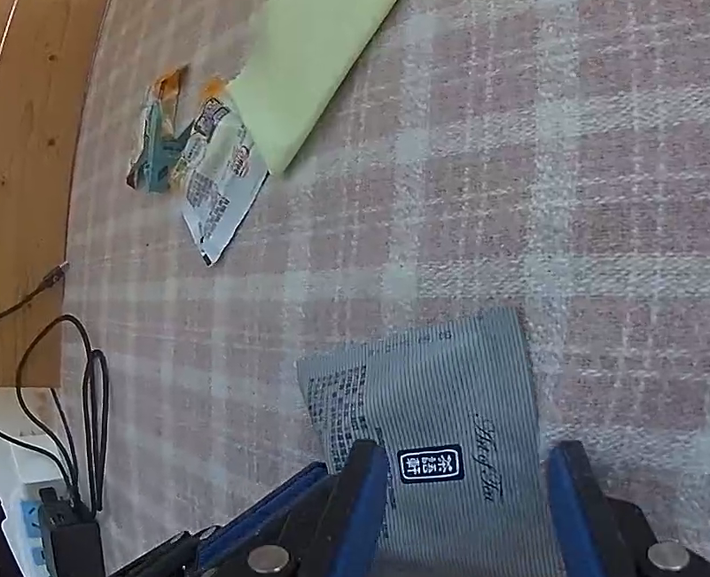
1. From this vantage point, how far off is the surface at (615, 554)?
approximately 7.1 cm
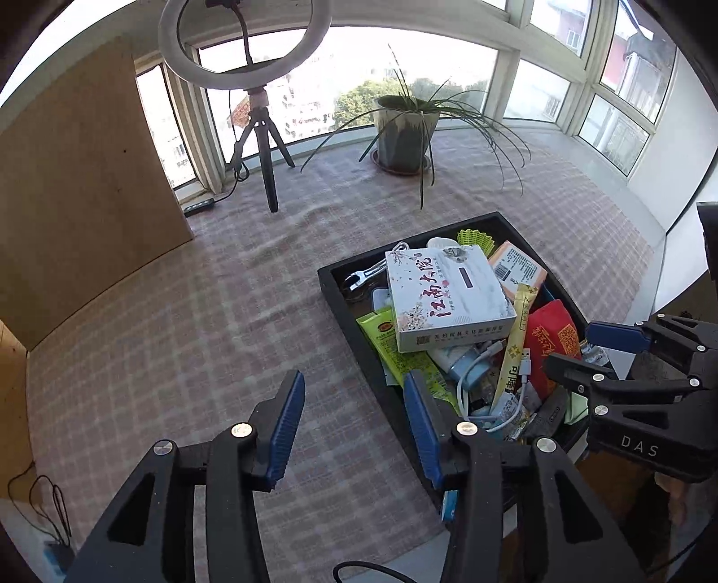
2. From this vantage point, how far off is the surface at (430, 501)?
approximately 24.1 cm
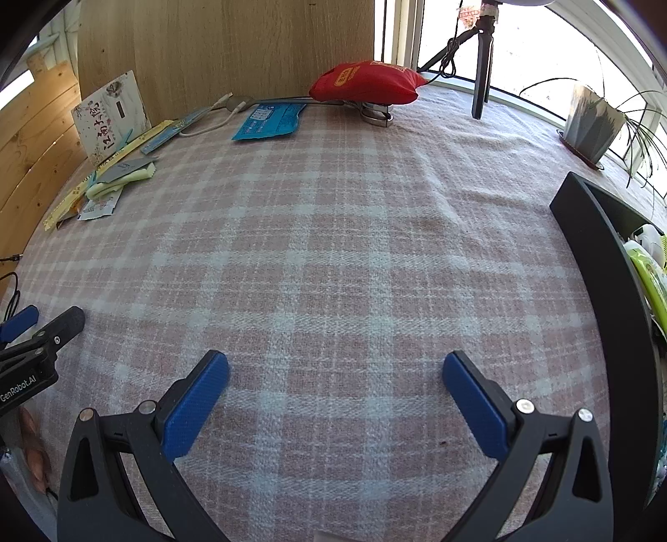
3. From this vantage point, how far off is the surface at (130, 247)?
approximately 15.2 cm
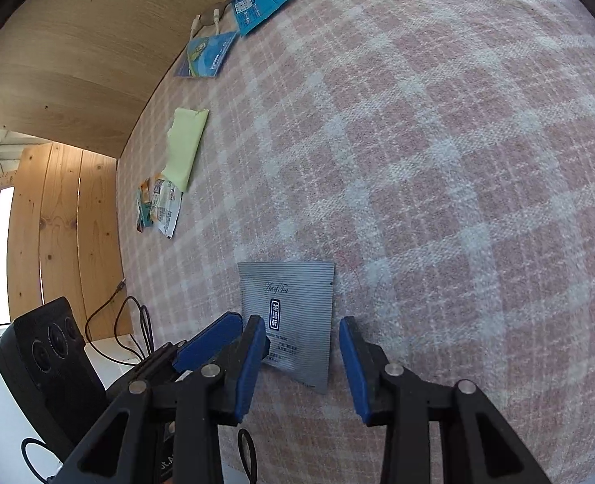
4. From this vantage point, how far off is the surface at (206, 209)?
approximately 19.8 cm
